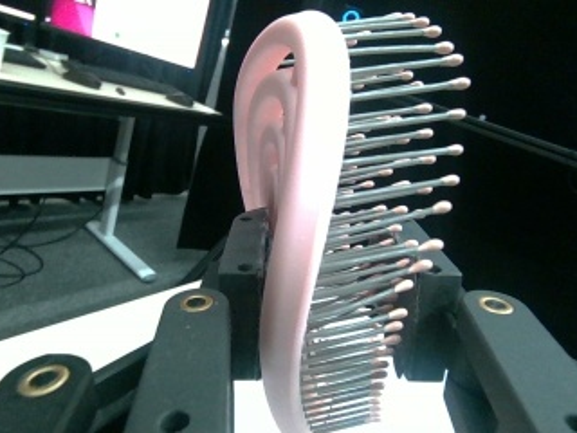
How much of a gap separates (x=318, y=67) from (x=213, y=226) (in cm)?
166.1

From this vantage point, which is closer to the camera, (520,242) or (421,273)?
(421,273)

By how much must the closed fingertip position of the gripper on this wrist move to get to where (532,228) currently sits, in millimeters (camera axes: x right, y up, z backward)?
(705, -27, -1026)

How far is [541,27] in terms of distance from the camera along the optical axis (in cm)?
108.1

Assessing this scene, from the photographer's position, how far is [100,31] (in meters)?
1.427

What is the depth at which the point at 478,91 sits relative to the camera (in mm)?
1188

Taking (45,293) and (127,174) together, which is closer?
(45,293)

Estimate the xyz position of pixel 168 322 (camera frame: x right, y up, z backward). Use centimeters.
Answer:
(-2.1, -1.8, -6.8)

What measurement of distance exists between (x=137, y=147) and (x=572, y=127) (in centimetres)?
198.4

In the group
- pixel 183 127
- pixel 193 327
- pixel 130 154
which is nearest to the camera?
pixel 193 327

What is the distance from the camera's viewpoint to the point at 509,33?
112.5 cm

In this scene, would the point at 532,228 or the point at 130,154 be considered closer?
the point at 532,228

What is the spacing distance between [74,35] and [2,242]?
871 mm

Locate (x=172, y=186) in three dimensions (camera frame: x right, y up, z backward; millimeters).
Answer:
(-753, 193, -2532)

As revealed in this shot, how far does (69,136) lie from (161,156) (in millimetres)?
756

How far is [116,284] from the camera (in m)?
1.566

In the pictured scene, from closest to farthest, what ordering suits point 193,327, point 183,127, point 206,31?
1. point 193,327
2. point 206,31
3. point 183,127

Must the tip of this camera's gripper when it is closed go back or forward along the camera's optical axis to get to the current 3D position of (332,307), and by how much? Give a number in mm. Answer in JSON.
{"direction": "back", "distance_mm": 27}

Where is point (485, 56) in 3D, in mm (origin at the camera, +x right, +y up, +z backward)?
(590, 478, -1165)

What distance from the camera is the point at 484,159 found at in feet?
3.908

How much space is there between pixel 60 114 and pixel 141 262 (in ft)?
2.233

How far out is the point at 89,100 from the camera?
0.960m

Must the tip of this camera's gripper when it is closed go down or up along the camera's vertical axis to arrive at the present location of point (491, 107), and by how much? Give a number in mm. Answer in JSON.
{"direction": "up", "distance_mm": 336}

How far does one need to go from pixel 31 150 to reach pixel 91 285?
583 millimetres

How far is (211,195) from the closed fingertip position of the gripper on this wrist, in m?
1.579

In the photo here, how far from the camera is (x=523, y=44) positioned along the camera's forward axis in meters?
1.109

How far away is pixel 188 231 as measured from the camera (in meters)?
1.696
